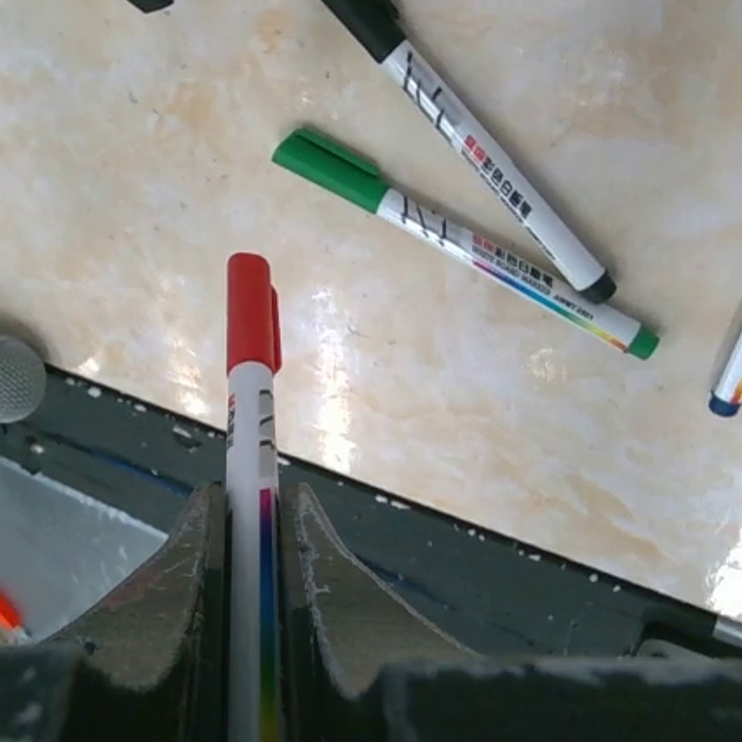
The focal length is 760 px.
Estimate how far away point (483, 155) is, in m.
0.223
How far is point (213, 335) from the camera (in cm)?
35.7
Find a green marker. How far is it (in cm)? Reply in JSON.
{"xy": [310, 154], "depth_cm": 25.5}
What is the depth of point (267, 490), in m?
0.130
